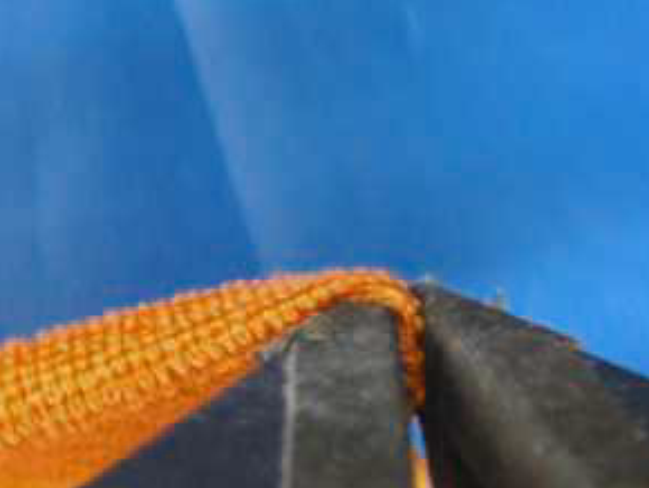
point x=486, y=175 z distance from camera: 0.264m.
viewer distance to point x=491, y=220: 0.262m.
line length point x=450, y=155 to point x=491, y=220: 0.014m.
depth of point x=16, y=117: 0.247m.
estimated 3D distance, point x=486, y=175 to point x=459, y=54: 0.023m.
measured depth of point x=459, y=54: 0.268m.
